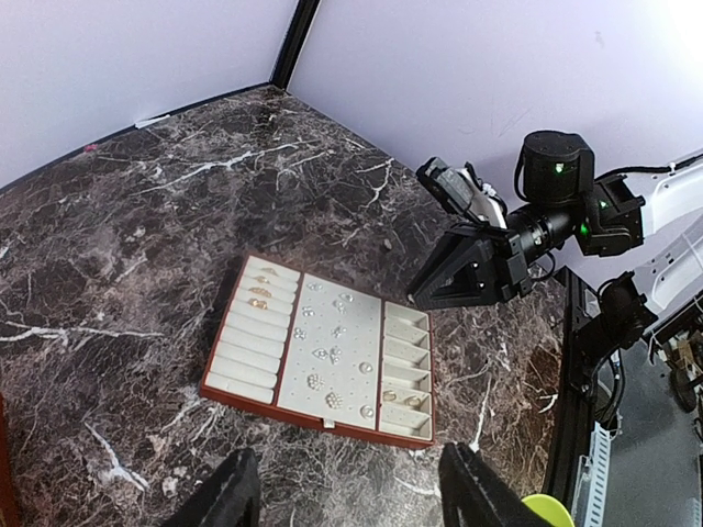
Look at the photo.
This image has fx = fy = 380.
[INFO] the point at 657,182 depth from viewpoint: 30 cm
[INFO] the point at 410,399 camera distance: 34 cm
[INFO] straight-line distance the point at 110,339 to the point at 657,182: 56 cm
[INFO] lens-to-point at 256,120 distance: 59 cm
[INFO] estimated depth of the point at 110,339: 28 cm
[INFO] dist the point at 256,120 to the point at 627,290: 64 cm
